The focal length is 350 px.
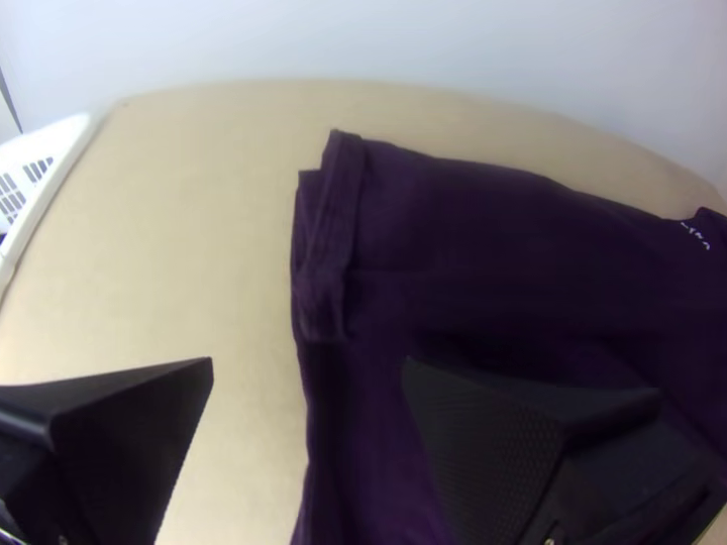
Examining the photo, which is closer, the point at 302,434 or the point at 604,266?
the point at 302,434

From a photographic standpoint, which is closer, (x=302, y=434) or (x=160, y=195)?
(x=302, y=434)

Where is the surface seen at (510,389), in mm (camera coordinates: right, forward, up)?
(32, 66, -24)

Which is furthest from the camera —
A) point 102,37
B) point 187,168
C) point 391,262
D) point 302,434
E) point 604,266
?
point 102,37

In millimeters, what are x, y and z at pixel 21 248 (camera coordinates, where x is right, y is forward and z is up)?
(-280, 183, 22)

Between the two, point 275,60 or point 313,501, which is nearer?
point 313,501

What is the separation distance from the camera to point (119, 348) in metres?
0.16

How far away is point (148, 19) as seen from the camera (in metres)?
0.34

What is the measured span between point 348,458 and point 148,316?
0.14m

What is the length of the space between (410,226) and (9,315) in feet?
0.96

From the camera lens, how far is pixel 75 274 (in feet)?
0.60

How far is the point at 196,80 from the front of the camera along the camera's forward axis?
0.43m

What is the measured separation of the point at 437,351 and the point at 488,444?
0.10m

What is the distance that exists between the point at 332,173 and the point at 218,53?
1.215 ft

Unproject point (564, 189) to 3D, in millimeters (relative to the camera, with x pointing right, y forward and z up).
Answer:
(169, 248, 68)

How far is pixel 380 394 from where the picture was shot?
0.16 meters

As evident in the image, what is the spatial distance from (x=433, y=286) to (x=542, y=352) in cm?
7.5

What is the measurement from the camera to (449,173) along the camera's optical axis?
0.23m

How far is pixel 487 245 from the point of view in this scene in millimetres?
198

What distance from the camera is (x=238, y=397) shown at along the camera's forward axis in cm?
15.9

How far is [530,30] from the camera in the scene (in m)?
0.38

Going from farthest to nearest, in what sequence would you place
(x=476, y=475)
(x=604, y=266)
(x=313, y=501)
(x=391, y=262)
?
(x=604, y=266), (x=391, y=262), (x=313, y=501), (x=476, y=475)

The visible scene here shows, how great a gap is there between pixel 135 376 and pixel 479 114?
0.41 m
